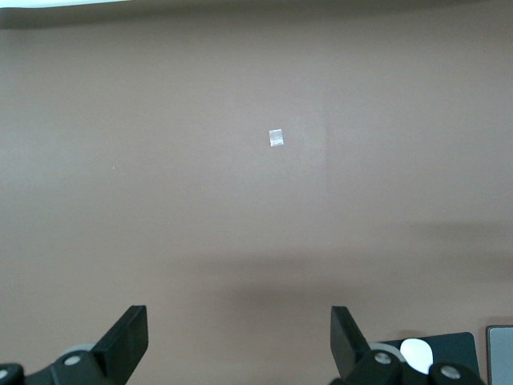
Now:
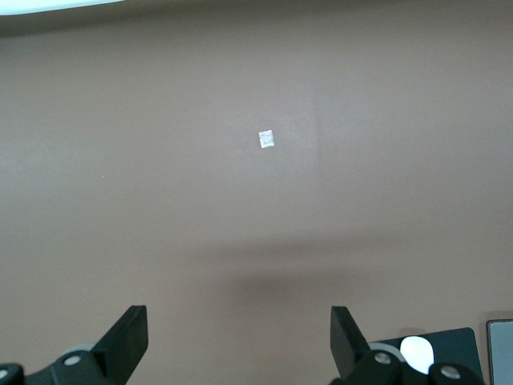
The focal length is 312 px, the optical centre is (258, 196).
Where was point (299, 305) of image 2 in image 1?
[301, 303]
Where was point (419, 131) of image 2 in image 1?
[426, 137]
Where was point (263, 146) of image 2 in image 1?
[272, 144]
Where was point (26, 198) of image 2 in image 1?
[36, 186]
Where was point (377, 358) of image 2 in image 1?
on the gripper
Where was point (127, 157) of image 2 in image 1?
[138, 150]
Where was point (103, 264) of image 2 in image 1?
[109, 254]
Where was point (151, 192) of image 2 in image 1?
[159, 185]
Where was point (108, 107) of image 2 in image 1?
[122, 99]
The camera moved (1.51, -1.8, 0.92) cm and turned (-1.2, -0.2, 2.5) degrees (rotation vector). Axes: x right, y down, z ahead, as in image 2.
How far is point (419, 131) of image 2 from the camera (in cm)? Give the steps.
In image 1: (426, 137)
Lens distortion: small
Corrected for the turn = (426, 137) rotated by (1.2, 0.2, -2.5) degrees = (425, 123)
Shift in y = 123 - 131 = -8 px, too small to triangulate
Depth ≈ 54.4 cm
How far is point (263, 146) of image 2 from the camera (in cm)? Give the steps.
In image 1: (272, 144)
Lens distortion: small
Corrected for the turn = (272, 144) rotated by (1.2, 0.2, -2.5) degrees = (271, 137)
Shift in y = 137 - 146 = -9 px, too small to triangulate
Depth ≈ 57.0 cm
